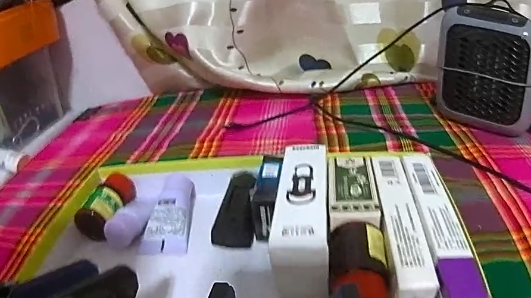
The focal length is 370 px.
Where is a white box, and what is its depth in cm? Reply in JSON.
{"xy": [299, 219], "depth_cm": 19.7}
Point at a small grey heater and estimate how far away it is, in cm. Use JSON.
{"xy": [492, 58], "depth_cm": 31.4}
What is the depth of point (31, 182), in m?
0.360
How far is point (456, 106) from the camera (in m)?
0.366
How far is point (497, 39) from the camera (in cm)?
30.0
